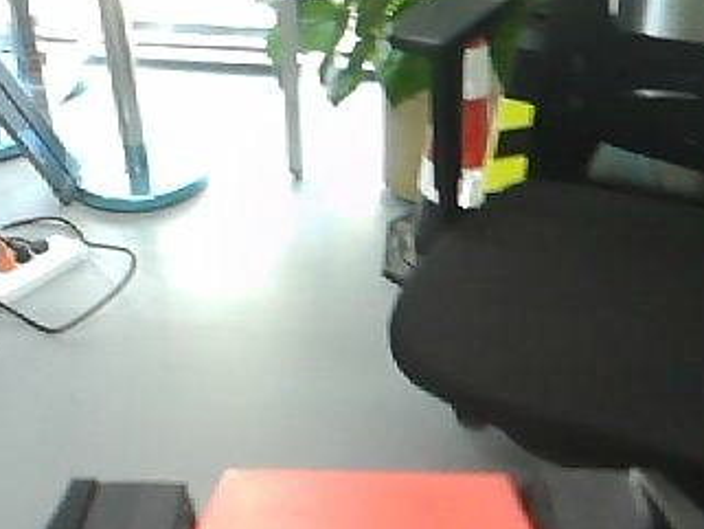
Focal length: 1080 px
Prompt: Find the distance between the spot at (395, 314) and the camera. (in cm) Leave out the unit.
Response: 112.4

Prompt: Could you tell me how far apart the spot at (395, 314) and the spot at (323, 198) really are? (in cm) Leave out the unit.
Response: 113.5

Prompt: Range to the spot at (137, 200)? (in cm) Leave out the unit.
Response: 219.8

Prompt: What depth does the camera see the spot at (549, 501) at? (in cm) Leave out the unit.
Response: 9.7

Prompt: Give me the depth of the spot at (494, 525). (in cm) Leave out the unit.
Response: 9.4

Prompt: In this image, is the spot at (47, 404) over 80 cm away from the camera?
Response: yes

